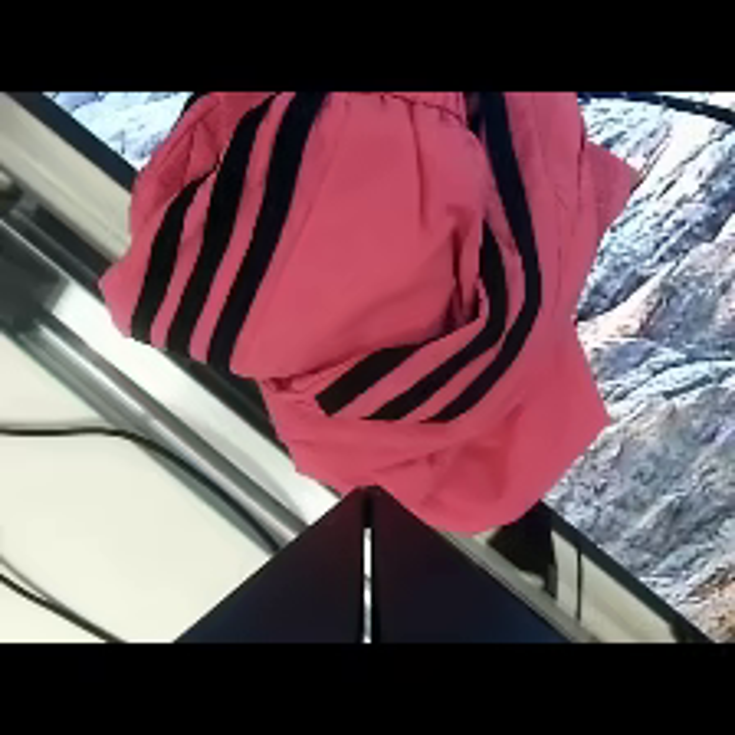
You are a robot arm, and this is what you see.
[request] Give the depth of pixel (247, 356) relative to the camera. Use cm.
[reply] 31.0 centimetres.
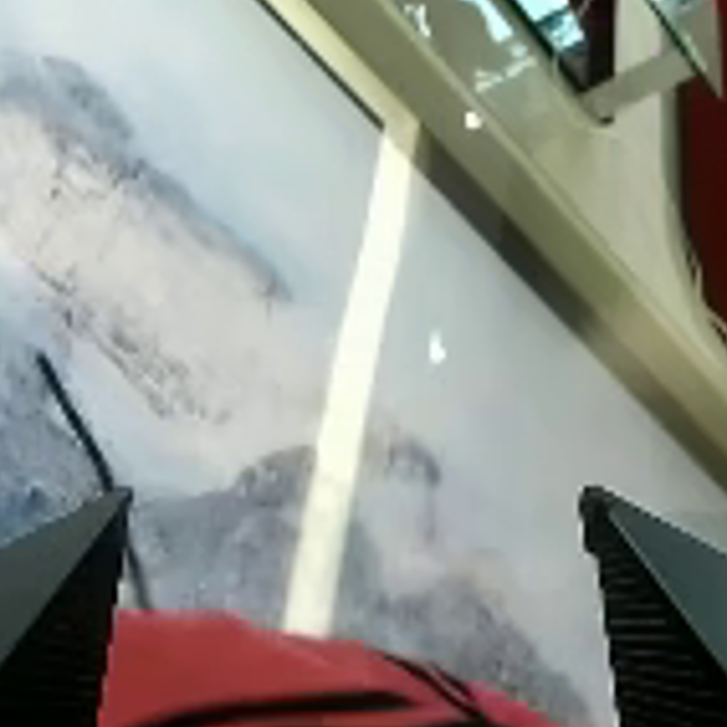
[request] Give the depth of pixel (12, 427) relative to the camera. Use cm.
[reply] 51.3 centimetres.
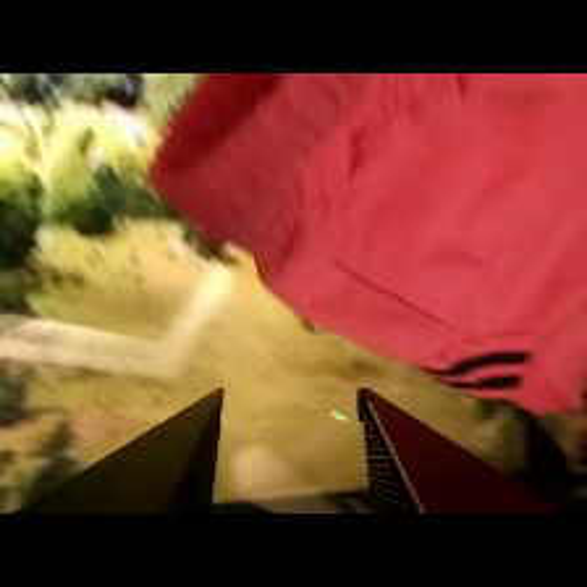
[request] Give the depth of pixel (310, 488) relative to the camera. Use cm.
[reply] 31.3 centimetres.
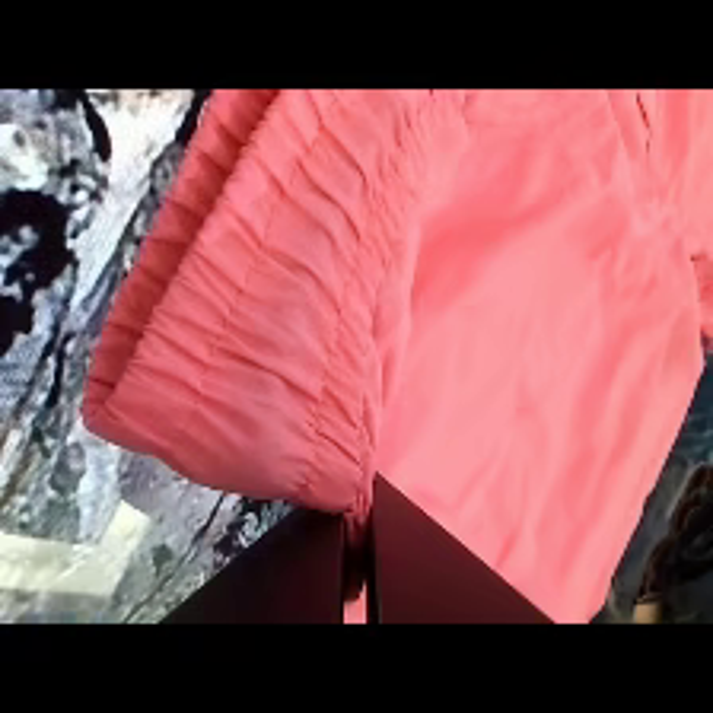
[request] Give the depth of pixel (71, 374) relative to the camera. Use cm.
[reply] 14.7 centimetres.
